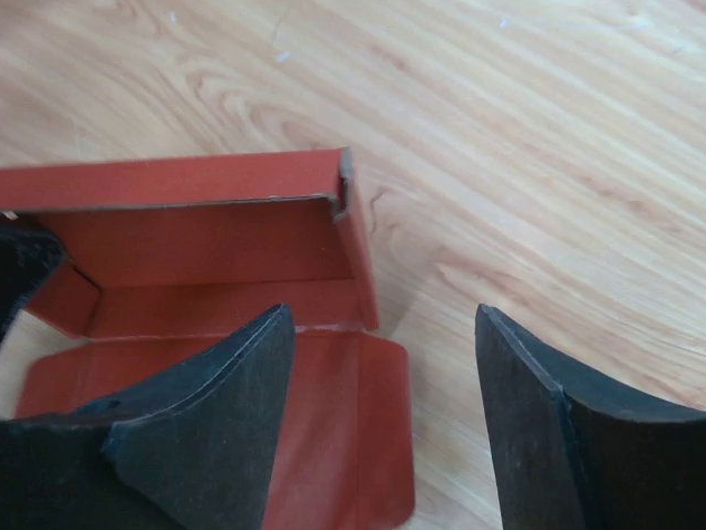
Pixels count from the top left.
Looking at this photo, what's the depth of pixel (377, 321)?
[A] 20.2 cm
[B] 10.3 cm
A
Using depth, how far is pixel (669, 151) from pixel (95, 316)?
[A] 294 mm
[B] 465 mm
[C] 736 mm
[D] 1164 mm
A
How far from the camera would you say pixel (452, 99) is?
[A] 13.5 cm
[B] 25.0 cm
B
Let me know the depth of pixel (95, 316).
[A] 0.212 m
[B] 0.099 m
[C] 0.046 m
A
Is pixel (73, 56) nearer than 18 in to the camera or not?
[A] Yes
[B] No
A
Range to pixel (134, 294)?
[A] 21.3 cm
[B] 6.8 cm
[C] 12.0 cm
A
